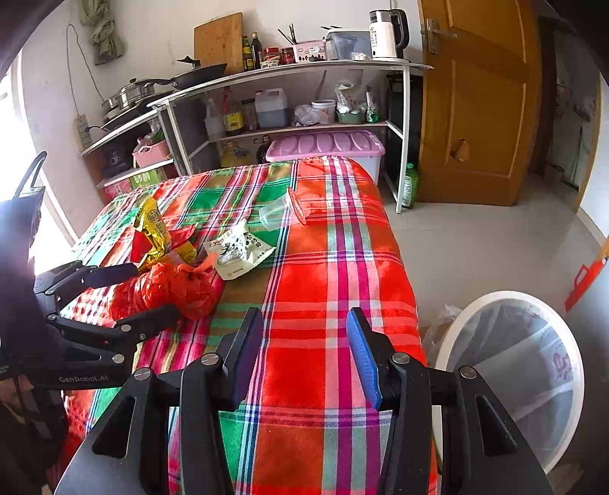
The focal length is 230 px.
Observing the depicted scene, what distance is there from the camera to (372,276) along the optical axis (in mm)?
192

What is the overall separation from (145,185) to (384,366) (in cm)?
139.6

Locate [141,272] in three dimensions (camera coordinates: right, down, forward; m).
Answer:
(-0.166, 0.016, 0.200)

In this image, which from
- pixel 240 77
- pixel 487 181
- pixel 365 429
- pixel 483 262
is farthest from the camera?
pixel 487 181

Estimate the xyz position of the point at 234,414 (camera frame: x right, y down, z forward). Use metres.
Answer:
(-0.045, 0.104, 0.124)

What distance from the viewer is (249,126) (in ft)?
3.618

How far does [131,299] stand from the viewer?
15.8 centimetres

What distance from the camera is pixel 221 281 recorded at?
209 mm

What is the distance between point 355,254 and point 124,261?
11.56 inches

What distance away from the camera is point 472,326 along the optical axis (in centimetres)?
21.1

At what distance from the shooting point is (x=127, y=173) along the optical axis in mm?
970

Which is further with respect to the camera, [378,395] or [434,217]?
[434,217]

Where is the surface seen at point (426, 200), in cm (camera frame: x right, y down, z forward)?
(65.9, -30.1, 110.7)

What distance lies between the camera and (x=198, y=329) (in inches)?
6.89

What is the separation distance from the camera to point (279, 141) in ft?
3.577

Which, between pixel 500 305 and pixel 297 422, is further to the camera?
pixel 500 305

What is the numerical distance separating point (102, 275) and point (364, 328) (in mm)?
215

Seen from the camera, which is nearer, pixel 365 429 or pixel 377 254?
pixel 365 429

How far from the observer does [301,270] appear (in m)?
0.207

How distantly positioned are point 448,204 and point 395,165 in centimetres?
38.2

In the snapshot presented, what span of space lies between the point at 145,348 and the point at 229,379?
15.3cm

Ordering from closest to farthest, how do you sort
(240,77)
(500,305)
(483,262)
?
(500,305)
(240,77)
(483,262)

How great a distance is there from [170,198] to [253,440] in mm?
386
